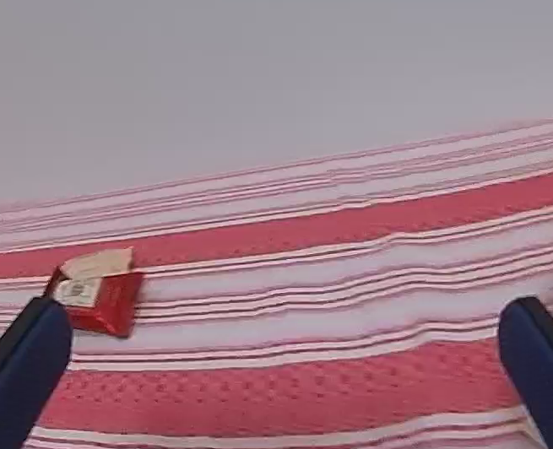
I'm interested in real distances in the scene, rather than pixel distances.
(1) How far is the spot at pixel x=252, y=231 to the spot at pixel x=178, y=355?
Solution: 0.140 metres
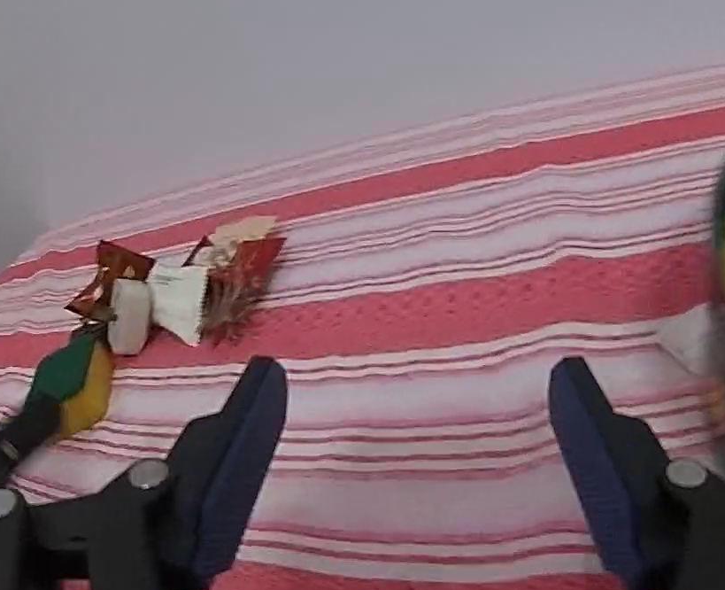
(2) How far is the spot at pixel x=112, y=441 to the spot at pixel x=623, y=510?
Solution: 0.295 metres
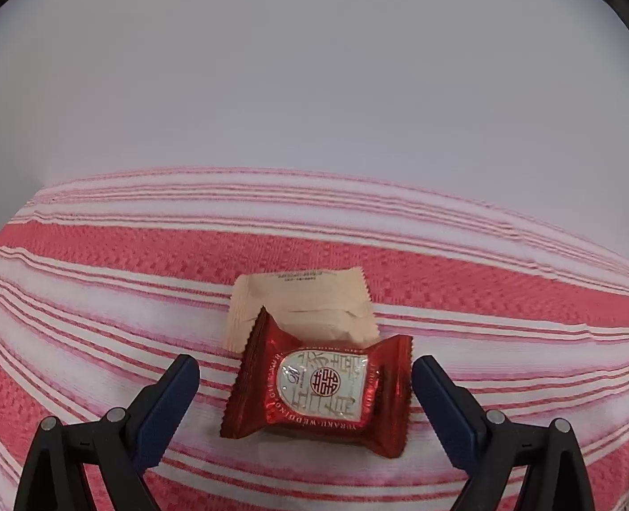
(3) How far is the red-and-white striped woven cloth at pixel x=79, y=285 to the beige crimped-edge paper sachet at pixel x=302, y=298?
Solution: 0.156 metres
